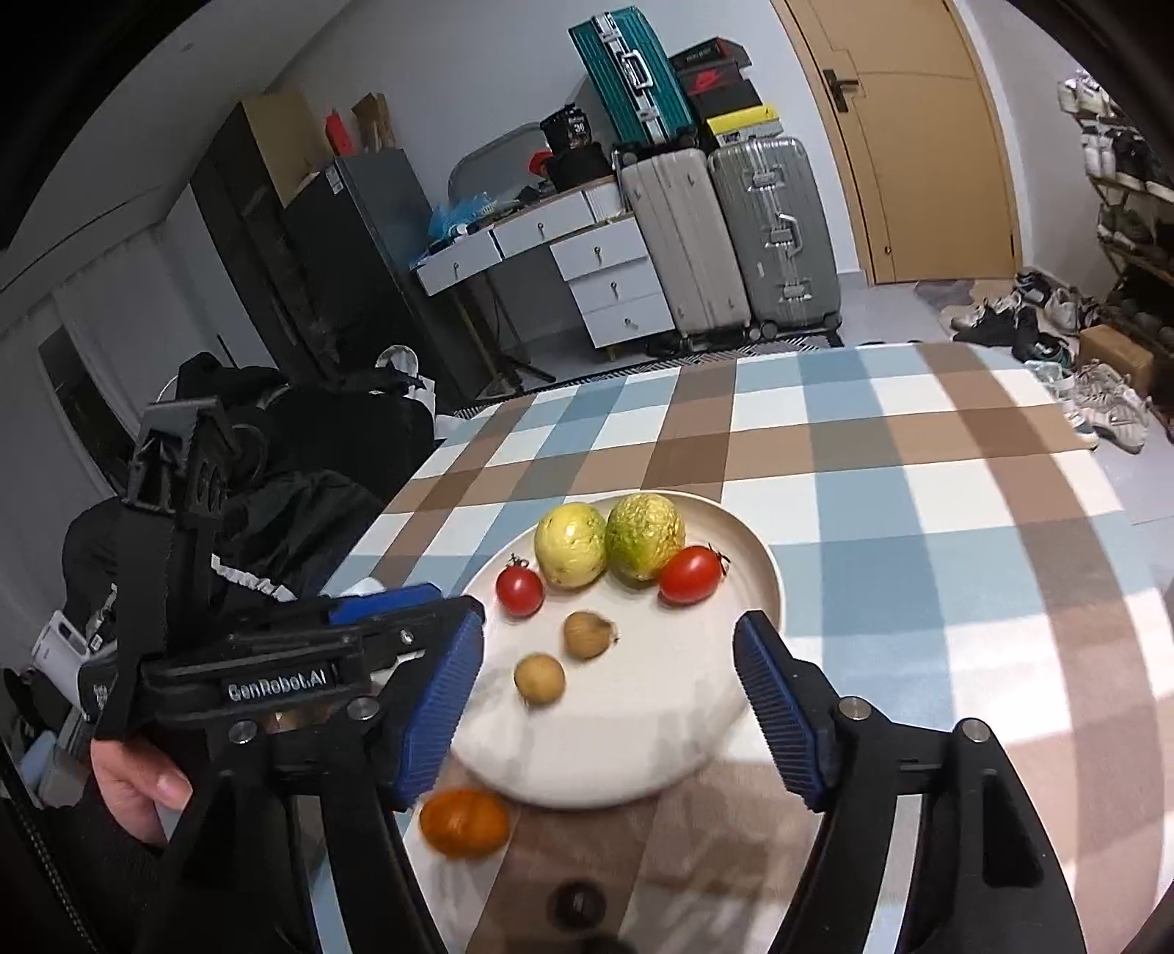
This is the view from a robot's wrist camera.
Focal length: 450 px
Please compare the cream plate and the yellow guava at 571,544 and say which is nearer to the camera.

For the cream plate versus the yellow guava at 571,544, closer to the camera is the cream plate.

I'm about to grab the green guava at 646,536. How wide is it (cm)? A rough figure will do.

The green guava at 646,536 has a width of 4 centimeters.

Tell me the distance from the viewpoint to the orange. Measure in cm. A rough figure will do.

From where the picture was taken, the orange is about 15 centimeters away.

